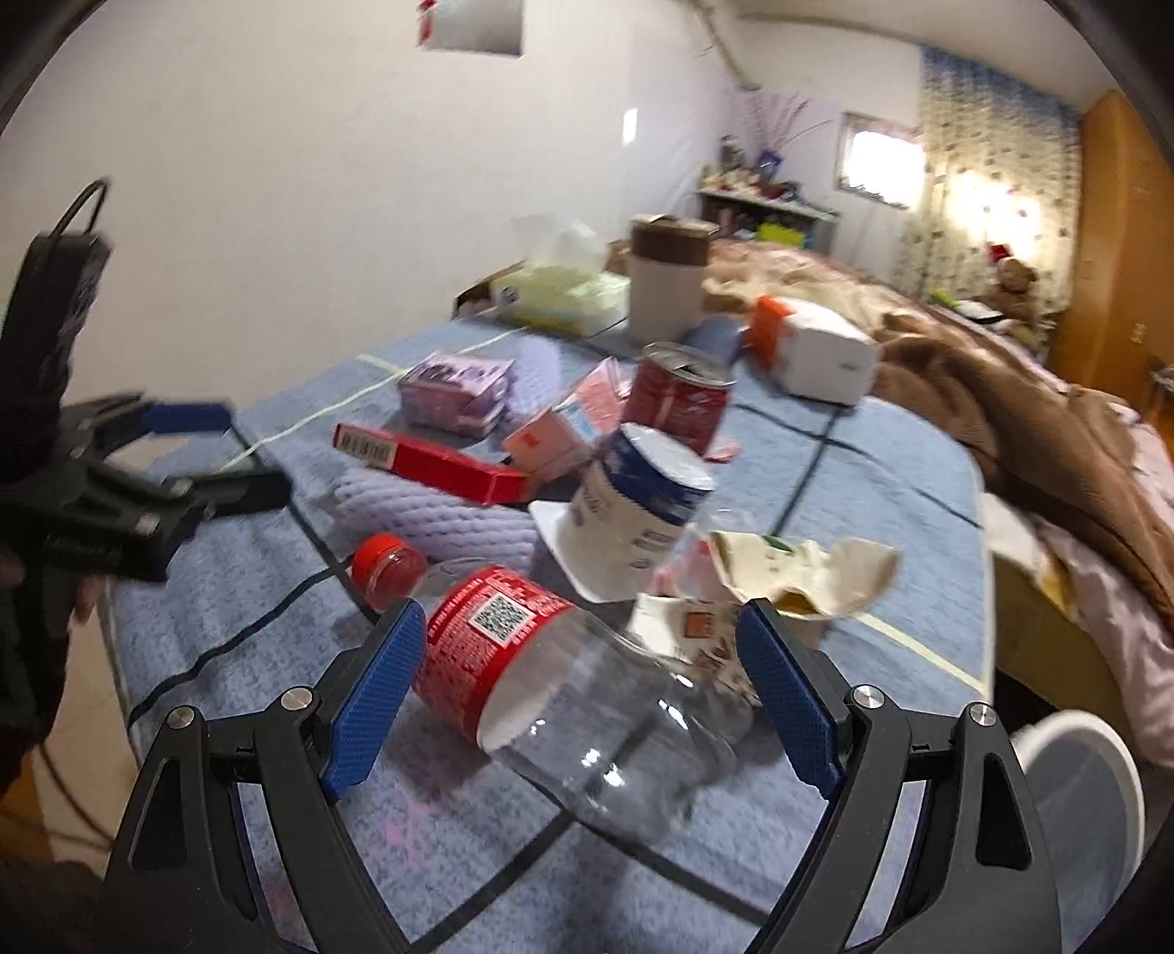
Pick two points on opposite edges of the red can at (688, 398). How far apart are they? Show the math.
Physical span ≈ 4.7 cm
Edges: (634, 376), (724, 413)
Apparent span = sqrt((724 - 634)^2 + (413 - 376)^2) = 97 px
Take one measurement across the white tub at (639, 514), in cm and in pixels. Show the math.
Physical span ≈ 4.7 cm
Edges: (579, 483), (673, 548)
Apparent span = sqrt((673 - 579)^2 + (548 - 483)^2) = 114 px
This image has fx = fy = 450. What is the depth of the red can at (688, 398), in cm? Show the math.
Depth = focal length * physical span / apparent span = 450 * 4.7 / 97 = 21.8 cm
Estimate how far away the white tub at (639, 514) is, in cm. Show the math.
Depth = focal length * physical span / apparent span = 450 * 4.7 / 114 = 18.6 cm
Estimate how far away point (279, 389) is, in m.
1.12
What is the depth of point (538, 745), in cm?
14.9
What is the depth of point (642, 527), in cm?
17.6
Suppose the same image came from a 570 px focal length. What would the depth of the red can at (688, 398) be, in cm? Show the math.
Depth = focal length * physical span / apparent span = 570 * 4.7 / 97 = 27.6 cm
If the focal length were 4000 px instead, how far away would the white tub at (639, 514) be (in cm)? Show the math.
Depth = focal length * physical span / apparent span = 4000 * 4.7 / 114 = 164.9 cm
